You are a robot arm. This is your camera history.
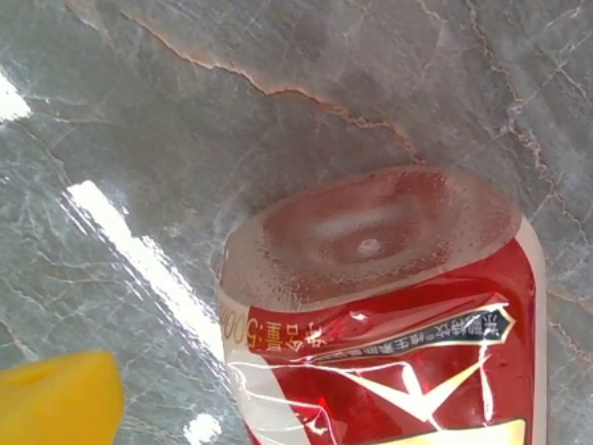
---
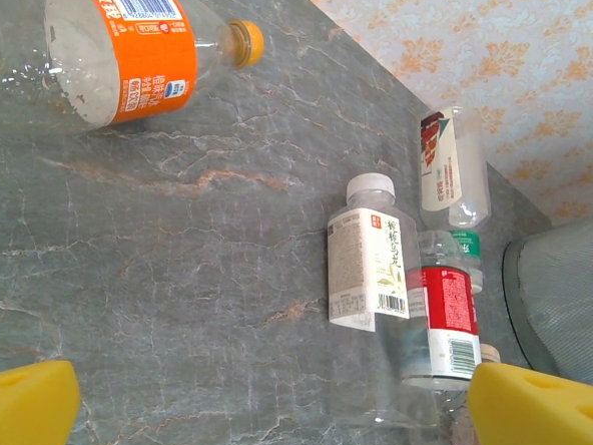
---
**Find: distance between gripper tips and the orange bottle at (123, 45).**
168 mm.

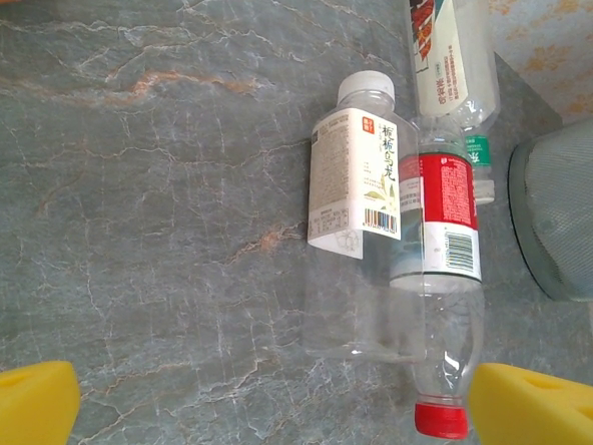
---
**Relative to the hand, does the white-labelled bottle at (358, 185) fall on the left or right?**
Right.

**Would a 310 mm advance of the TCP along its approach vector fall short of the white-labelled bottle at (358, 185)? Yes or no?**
No.

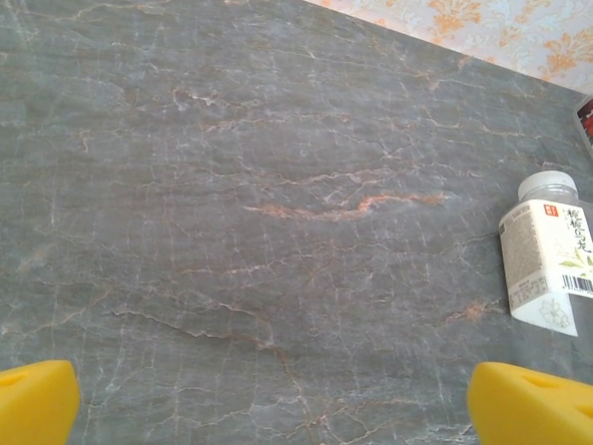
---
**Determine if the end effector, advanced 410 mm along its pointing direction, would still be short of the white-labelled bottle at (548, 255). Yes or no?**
No.

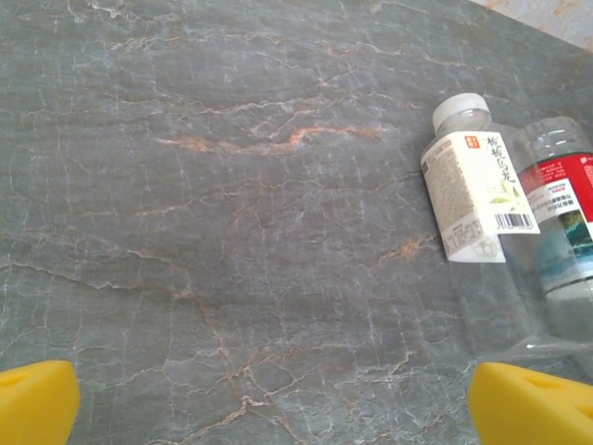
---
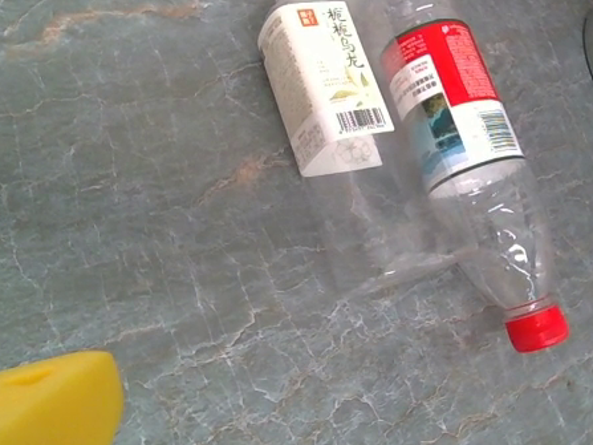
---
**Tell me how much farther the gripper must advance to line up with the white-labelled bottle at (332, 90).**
183 mm.

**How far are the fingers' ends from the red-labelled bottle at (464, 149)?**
205 mm.

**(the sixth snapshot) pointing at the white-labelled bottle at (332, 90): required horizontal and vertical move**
Left 23 mm, up 1 mm.

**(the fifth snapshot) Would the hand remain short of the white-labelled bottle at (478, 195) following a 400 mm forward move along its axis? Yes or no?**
No.

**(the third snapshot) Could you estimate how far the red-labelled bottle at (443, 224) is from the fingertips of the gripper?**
215 mm.

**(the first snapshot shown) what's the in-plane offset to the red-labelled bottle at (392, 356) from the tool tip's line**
Right 2 mm, up 3 mm.

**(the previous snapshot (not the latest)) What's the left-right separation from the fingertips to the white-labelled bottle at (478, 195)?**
Right 133 mm.

